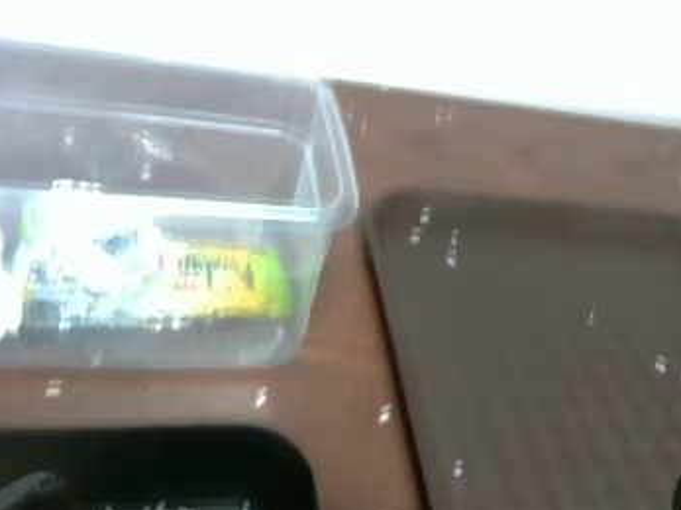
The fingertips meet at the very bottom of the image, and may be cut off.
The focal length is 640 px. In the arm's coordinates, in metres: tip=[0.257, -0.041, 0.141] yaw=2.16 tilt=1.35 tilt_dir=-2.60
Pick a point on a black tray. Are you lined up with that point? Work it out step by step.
Black tray: at (619, 363)
Where the gripper would land, going straight down: below the picture
Gap right in the picture ~ 0.176 m
Gap up in the picture ~ 0.200 m
Picture right, in the arm's axes = (cos(yaw), sin(yaw)) = (cos(2.16), sin(2.16)) = (-0.556, 0.831)
Picture up, in the arm's axes = (-sin(yaw), cos(yaw)) = (-0.831, -0.556)
Move = gap right * picture right + gap up * picture up = 0.176 * (-0.556, 0.831) + 0.200 * (-0.831, -0.556) = (-0.264, 0.035) m
Goal = tip + move = (0.257, -0.041) + (-0.264, 0.035) = (-0.007, -0.006) m
Length of the move = sqrt((-0.264)**2 + 0.035**2) = 0.266 m
Lined up (within 0.02 m)? 0.266 >= 0.02, so no
